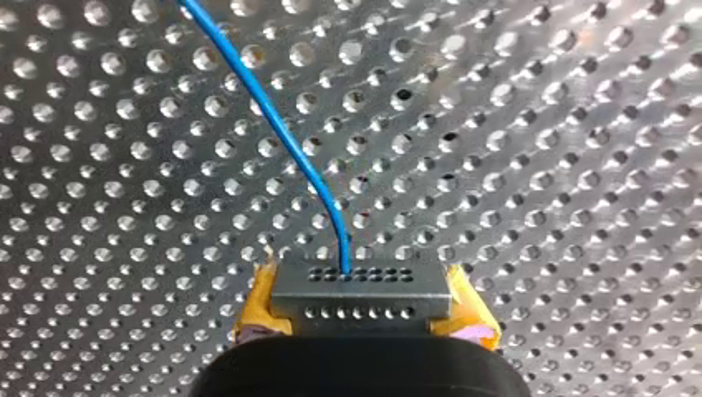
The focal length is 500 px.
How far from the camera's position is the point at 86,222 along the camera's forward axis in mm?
258

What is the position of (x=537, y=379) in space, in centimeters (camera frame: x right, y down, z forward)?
(10.8, 9.8, 29.3)

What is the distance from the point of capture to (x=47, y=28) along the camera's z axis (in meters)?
0.203

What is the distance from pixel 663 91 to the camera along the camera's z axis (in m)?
0.196

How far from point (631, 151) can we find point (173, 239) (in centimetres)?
21.9

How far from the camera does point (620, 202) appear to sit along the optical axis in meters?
0.225

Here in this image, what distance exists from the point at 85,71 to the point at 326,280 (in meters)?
0.160

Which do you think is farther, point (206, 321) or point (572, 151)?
point (206, 321)

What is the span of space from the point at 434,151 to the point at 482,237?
0.171ft

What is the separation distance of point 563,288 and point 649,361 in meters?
0.075

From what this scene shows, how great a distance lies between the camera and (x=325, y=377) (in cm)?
7.7

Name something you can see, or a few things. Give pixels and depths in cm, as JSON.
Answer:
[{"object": "connector", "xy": [361, 285], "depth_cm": 11.6}]

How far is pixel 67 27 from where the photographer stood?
0.663 ft

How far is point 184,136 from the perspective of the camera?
0.225 meters

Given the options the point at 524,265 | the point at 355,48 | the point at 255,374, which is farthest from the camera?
the point at 524,265

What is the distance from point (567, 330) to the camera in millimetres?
270

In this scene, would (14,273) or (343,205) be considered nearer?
(343,205)

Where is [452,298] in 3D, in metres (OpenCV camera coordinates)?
(0.024, 0.021, 0.120)
